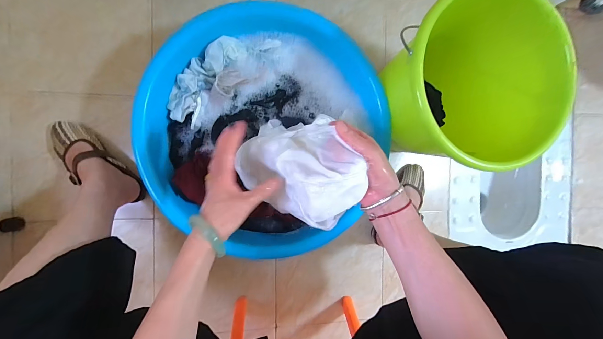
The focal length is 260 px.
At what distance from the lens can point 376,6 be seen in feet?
2.316

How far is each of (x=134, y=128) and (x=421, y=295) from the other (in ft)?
1.736

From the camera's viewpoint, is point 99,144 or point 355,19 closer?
point 99,144

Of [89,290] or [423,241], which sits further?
[89,290]

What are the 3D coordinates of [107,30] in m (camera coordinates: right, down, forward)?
(-0.467, -0.336, 0.635)

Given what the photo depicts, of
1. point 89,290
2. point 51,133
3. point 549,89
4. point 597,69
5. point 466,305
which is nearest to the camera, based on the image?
point 466,305

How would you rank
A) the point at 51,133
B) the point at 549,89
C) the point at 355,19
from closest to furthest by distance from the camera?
the point at 549,89 < the point at 51,133 < the point at 355,19

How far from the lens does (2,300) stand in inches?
11.34

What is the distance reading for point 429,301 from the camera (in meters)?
0.305

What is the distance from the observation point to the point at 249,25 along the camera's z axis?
55.5cm

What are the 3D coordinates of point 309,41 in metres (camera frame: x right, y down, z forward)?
(0.018, -0.280, 0.573)

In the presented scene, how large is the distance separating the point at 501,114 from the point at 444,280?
43.8cm

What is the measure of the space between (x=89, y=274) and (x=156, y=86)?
33.6 centimetres

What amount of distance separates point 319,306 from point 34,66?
905mm

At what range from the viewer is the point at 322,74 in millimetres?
580

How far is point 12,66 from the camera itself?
23.26 inches

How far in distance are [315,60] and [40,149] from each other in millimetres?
662

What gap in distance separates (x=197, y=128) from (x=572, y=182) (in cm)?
111.5

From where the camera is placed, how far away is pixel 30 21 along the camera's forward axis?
23.73 inches

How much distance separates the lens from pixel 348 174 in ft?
1.037

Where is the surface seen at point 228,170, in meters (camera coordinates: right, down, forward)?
(-0.102, 0.001, 0.367)

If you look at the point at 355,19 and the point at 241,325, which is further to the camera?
the point at 355,19

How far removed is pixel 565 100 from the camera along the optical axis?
44.3 cm
